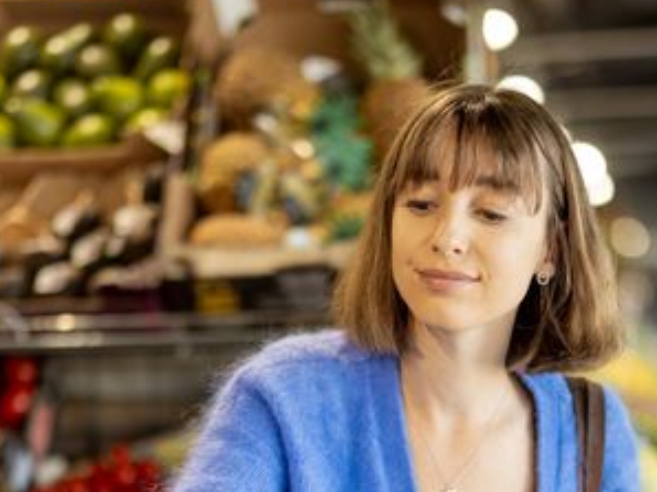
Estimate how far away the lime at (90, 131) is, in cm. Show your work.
Edges: (62, 135), (114, 130)
Physical size ≈ 13.5 cm
Size in the image = √((114 − 62)² + (135 − 130)²) = 52 px
Focal length ≈ 1740 px
Depth = focal length × physical size / size in the image = 1740 × 13.5 / 52 = 451.7 cm
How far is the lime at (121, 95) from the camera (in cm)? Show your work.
Edges: (91, 97), (144, 97)
Physical size ≈ 13.6 cm
Size in the image = 144 − 91 = 53 px
Depth = focal length × physical size / size in the image = 1740 × 13.6 / 53 = 446.5 cm
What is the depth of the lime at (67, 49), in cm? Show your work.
Edges: (86, 22), (50, 70)
Physical size ≈ 16.0 cm
Size in the image = √((86 − 50)² + (70 − 22)²) = 60 px
Depth = focal length × physical size / size in the image = 1740 × 16.0 / 60 = 464.0 cm
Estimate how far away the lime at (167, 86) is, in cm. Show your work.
Edges: (145, 86), (189, 86)
Physical size ≈ 11.5 cm
Size in the image = 189 − 145 = 44 px
Depth = focal length × physical size / size in the image = 1740 × 11.5 / 44 = 454.8 cm
